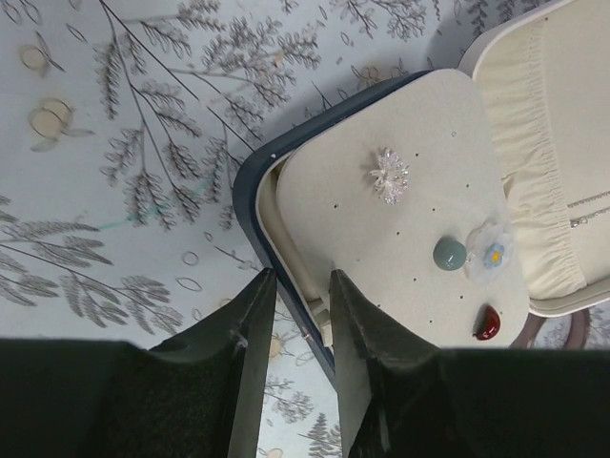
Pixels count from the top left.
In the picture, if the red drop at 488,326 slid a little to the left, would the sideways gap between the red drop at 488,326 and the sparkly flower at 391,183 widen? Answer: no
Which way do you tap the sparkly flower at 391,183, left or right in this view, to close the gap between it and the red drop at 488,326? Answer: right
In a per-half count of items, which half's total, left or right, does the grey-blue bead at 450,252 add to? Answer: right
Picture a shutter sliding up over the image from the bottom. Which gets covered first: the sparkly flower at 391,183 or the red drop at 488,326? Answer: the red drop
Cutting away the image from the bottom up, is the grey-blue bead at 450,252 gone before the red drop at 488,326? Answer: no
